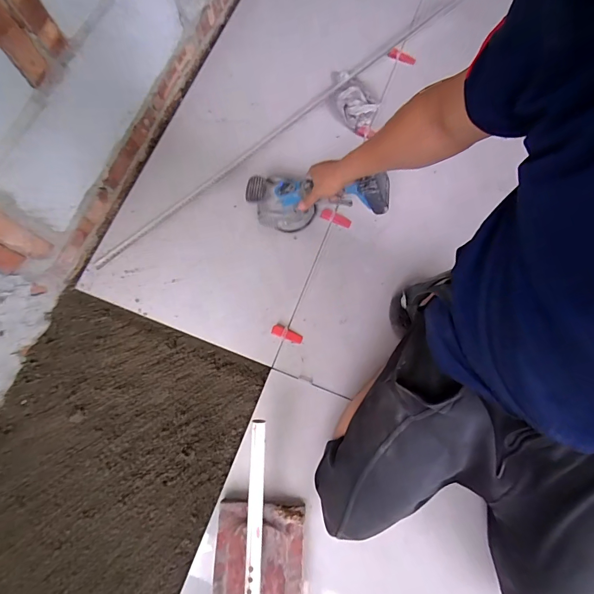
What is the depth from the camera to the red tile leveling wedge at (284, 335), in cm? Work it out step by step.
Opposite edges: (272, 327), (302, 340)
Physical size parallel to the image plane ≈ 7.2 cm
Size in pixels = √((302 − 272)² + (340 − 327)²) = 33 px
Focal length ≈ 360 px
Distance from the camera = focal length × physical size ÷ size in pixels = 360 × 7.2 ÷ 33 = 78.5 cm
